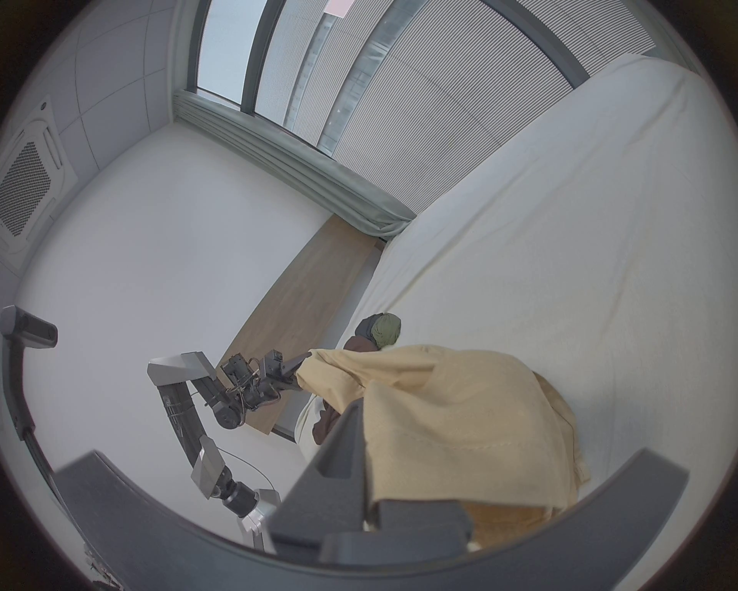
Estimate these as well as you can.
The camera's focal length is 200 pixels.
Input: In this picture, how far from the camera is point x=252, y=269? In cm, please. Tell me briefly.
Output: Point x=252, y=269 has a depth from the camera of 108.4 centimeters.
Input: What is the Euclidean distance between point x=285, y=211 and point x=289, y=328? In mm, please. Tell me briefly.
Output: In the real scene, point x=285, y=211 and point x=289, y=328 are separated by 848 millimeters, point to point.
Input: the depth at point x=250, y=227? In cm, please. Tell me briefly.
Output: Point x=250, y=227 is at a depth of 115.4 centimeters.
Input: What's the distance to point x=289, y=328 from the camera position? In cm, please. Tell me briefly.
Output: The camera is separated from point x=289, y=328 by 103.5 centimeters.
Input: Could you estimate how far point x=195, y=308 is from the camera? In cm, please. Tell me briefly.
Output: Point x=195, y=308 sits 88.1 centimeters from the camera.
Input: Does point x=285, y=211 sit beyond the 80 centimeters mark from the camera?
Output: yes
